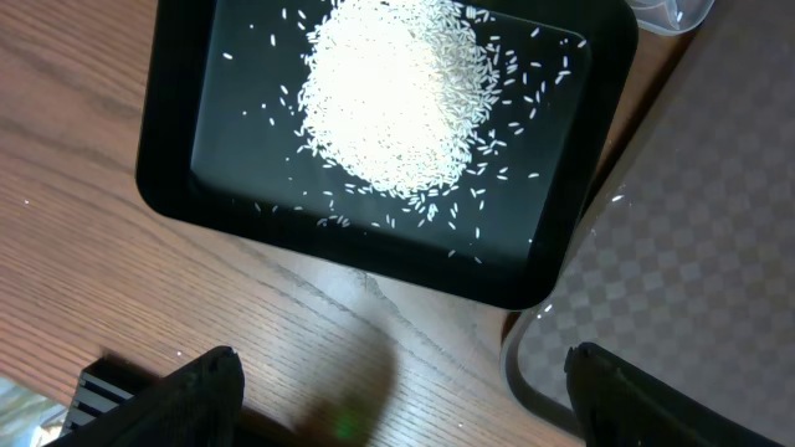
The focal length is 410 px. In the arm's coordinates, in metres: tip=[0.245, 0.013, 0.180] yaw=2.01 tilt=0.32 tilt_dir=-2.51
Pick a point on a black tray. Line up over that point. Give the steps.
Black tray: at (216, 174)
Where the gripper would land: (416, 233)
Error right in the image ≈ -0.143 m
Error up in the image ≈ 0.039 m
Image right, in the arm's axes = (cos(yaw), sin(yaw)) = (cos(2.01), sin(2.01)) = (-0.425, 0.905)
Image up, in the arm's axes = (-sin(yaw), cos(yaw)) = (-0.905, -0.425)
Move = error right · image right + error up · image up = -0.143 · (-0.425, 0.905) + 0.039 · (-0.905, -0.425) = (0.025, -0.146) m
New position = tip + move = (0.245, 0.013) + (0.025, -0.146) = (0.270, -0.133) m
Distance to move = √(0.025² + (-0.146)²) = 0.148 m
Lined up before the move (within 0.02 m)? 0.148 ≥ 0.02, so no
